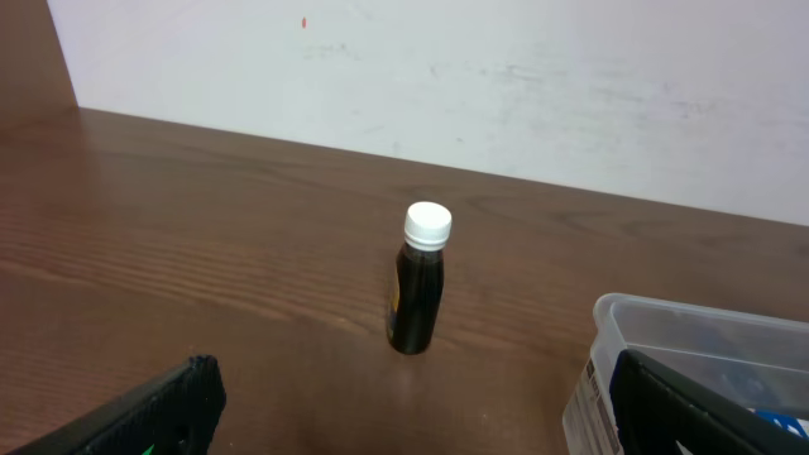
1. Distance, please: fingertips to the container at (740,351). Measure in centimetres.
~25.9 cm
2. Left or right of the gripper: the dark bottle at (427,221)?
right
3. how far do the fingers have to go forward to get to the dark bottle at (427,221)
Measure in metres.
~0.164 m
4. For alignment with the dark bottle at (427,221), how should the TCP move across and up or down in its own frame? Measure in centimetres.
1.3 cm right; 3.8 cm down
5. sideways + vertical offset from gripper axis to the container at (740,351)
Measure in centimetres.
20.4 cm right; 10.5 cm down
